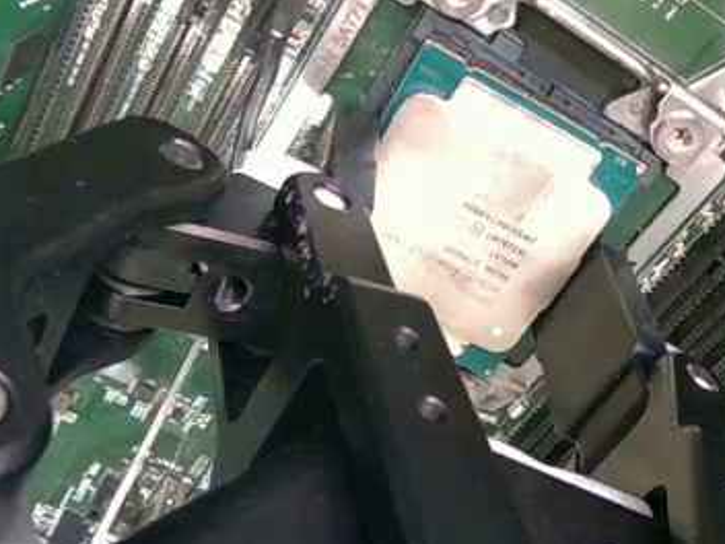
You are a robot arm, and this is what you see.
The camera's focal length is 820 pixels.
<question>Which object has the greater depth, the spot at pixel <450, 97> or the spot at pixel <318, 495>?</question>
<answer>The spot at pixel <450, 97>.</answer>
<question>i need the depth for the spot at pixel <23, 281>
In inches, please.</question>
<answer>3.0 inches.</answer>
<question>What distance separates the spot at pixel <89, 355> from the camera? In inches, please.</question>
<answer>3.9 inches.</answer>
<question>Distance of the spot at pixel <89, 355> relative to the spot at pixel <318, 495>? In inches, please.</question>
<answer>1.5 inches.</answer>
<question>Say the depth of the spot at pixel <571, 332>. In inches, please.</question>
<answer>5.6 inches.</answer>
<question>What's the distance from my viewpoint to the spot at pixel <373, 268>? In inches, please.</question>
<answer>4.0 inches.</answer>
<question>Give me the depth of the spot at pixel <618, 60>. In inches, please.</question>
<answer>5.4 inches.</answer>
